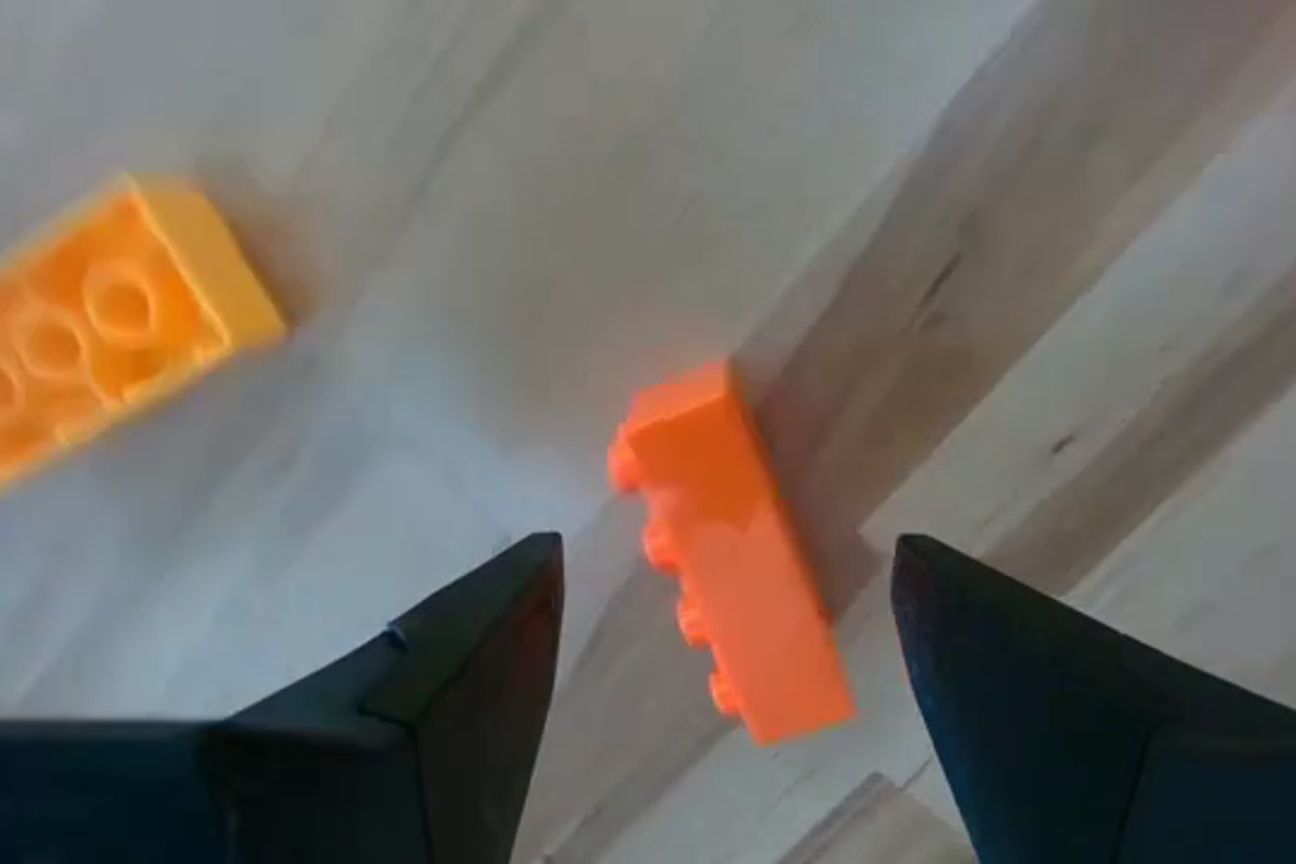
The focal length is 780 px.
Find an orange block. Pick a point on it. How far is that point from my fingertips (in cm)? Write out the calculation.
Where the fingertips would meet: pixel (743, 574), depth ≈ 11.0 cm
Orange block: pixel (118, 308), depth ≈ 13.7 cm
Ahead = object depth − fingertip depth = 13.7 − 11.0 = 2.7 cm
Right of the fingertips ≈ -10.9 cm
Down from the fingertips ≈ -4.2 cm
Straight-line distance = √(ahead² + right² + down²) = √(2.7² + (-10.9)² + (-4.2)²) = 12.0 cm
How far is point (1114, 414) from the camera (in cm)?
15.4
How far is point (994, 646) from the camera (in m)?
0.081
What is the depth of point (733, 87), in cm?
14.1
